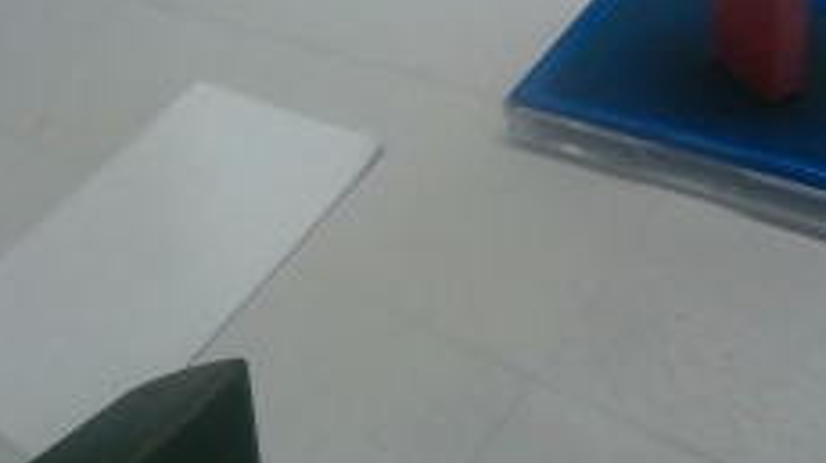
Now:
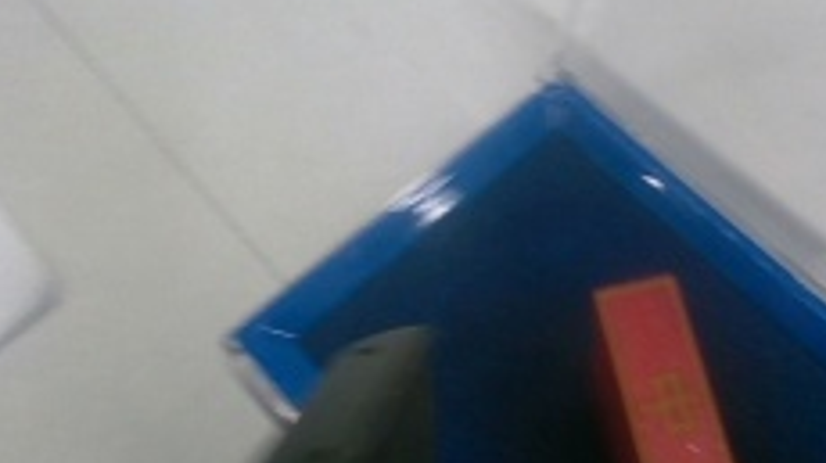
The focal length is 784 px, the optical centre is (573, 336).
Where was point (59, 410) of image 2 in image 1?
[410, 189]
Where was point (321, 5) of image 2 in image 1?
out of view
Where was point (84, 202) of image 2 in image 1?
[380, 108]
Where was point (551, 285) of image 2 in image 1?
[669, 30]
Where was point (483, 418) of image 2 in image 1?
[659, 85]
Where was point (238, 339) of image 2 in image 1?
[513, 95]
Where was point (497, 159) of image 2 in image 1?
out of view
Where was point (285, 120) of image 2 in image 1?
[479, 42]
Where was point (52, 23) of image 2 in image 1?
[321, 47]
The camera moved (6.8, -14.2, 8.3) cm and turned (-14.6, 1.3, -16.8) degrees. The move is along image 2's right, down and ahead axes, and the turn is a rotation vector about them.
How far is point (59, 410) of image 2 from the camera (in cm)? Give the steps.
Match in image 1: (410, 189)
Lens distortion: small
With the camera's turn undone = (410, 189) rotated by (14.6, -1.3, 16.8) degrees = (461, -81)
Parallax in y = -81 − 410 = -491 px
Pixels from centre = -81 − 336 = -417 px
Depth = (focal length × move down − pixels from centre × move ahead) / parallax = (784 × (-14.2) − (-417) × 8.3) / (-491) = (-11132.8 − (-3461.1)) / (-491) = -7671.7 / (-491) = 15.6 cm
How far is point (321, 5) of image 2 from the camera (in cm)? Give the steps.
Match in image 1: out of view, so can't triangulate
Estimated depth ≈ 19.0 cm
